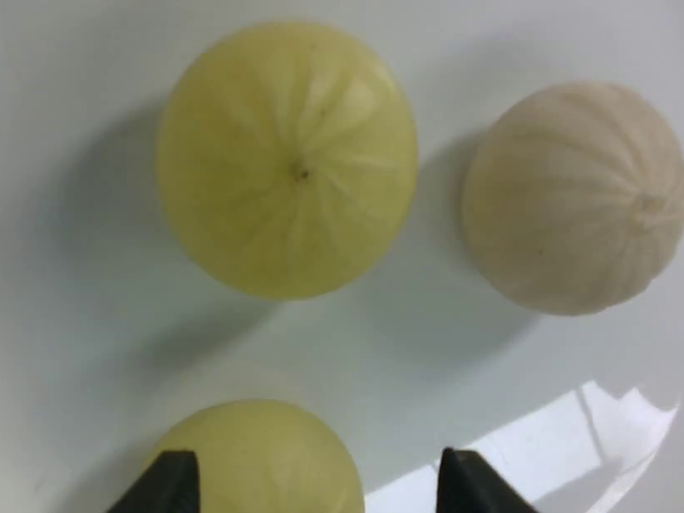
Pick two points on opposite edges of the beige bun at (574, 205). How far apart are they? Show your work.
True size: about 5.1 cm
Edges: (574, 82), (574, 315)
Size in pixels = 315 - 82 = 233 px
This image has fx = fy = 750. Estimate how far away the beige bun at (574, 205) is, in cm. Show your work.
Distance = focal length * true size / size in pixels = 750 * 5.1 / 233 = 16.4 cm
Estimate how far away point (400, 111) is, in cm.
15.1
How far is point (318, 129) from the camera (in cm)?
13.8
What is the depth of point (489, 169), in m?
0.166
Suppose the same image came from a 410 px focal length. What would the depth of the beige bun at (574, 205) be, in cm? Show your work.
Distance = focal length * true size / size in pixels = 410 * 5.1 / 233 = 9.0 cm
